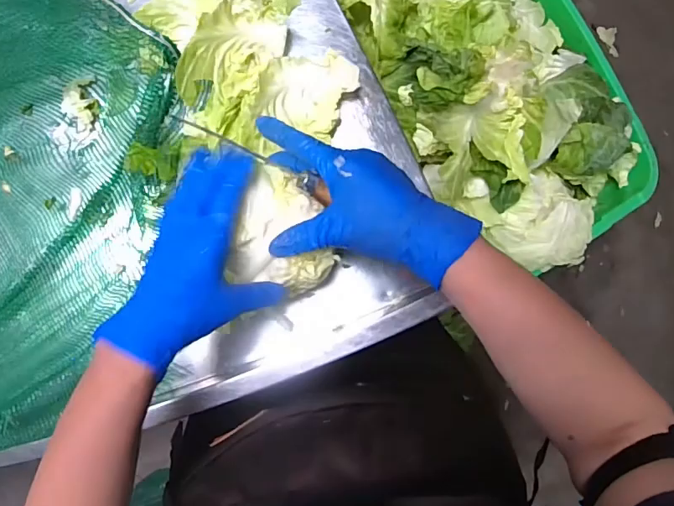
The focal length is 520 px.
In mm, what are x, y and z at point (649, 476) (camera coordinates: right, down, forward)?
(190, 140, 249)

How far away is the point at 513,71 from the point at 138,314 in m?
0.483

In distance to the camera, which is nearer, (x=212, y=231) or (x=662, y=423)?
(x=662, y=423)

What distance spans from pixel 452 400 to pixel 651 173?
628 millimetres

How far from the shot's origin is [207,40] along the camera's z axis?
1.559 ft

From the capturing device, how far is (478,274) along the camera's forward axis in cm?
35.0

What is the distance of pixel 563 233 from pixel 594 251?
0.903 m

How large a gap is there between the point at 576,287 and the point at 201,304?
56.29 inches

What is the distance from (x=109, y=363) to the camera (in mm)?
331

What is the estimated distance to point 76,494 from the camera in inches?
11.86

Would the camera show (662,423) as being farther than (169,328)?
No

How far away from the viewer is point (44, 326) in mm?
517

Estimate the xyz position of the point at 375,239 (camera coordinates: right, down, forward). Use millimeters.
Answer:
(28, -10, 378)

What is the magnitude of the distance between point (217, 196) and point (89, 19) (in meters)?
0.280

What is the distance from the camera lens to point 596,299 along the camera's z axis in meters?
1.565

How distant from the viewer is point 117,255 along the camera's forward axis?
0.524 metres

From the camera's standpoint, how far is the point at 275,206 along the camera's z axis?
406 millimetres

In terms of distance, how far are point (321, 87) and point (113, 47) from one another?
23.1cm

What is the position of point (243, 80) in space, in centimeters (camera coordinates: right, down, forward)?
(-9.7, -17.9, 51.2)

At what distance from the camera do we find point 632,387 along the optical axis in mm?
283
